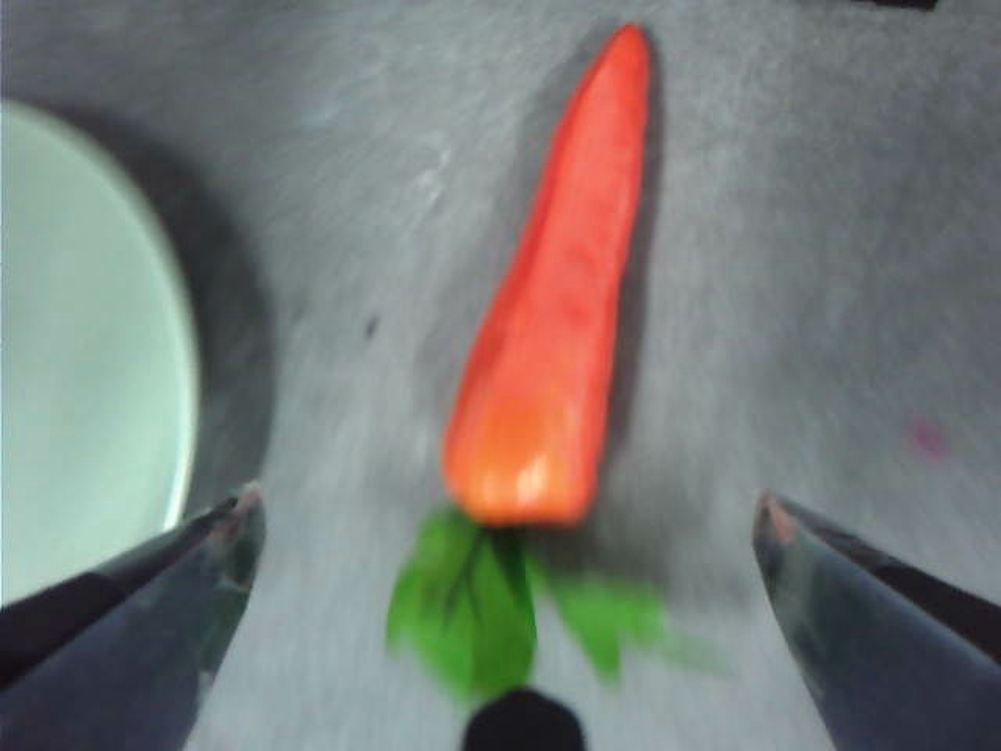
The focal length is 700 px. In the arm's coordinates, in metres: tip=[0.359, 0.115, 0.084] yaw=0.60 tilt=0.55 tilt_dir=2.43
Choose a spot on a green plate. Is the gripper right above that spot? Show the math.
Green plate: pixel (99, 340)
Where the gripper would land: (534, 505)
Gap right in the image ≈ -0.147 m
Gap up in the image ≈ 0.049 m
Image right, in the arm's axes = (cos(yaw), sin(yaw)) = (cos(0.60), sin(0.60)) = (0.825, 0.565)
Image up, in the arm's axes = (-sin(yaw), cos(yaw)) = (-0.565, 0.825)
Move = gap right × image right + gap up × image up = -0.147 × (0.825, 0.565) + 0.049 × (-0.565, 0.825) = (-0.149, -0.043) m
Goal = tip + move = (0.359, 0.115) + (-0.149, -0.043) = (0.210, 0.072) m
Distance to move = √((-0.149)² + (-0.043)²) = 0.155 m
Lined up (within 0.02 m)? 0.155 ≥ 0.02, so no
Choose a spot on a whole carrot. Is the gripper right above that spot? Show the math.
Whole carrot: pixel (526, 429)
Where the gripper would land: (534, 505)
Gap right in the image ≈ -0.003 m
Gap up in the image ≈ 0.018 m
Image right, in the arm's axes = (cos(yaw), sin(yaw)) = (cos(0.60), sin(0.60)) = (0.825, 0.565)
Image up, in the arm's axes = (-sin(yaw), cos(yaw)) = (-0.565, 0.825)
Move = gap right × image right + gap up × image up = -0.003 × (0.825, 0.565) + 0.018 × (-0.565, 0.825) = (-0.013, 0.013) m
Goal = tip + move = (0.359, 0.115) + (-0.013, 0.013) = (0.346, 0.128) m
Distance to move = √((-0.013)² + 0.013²) = 0.018 m
Lined up (within 0.02 m)? 0.018 < 0.02, so yes
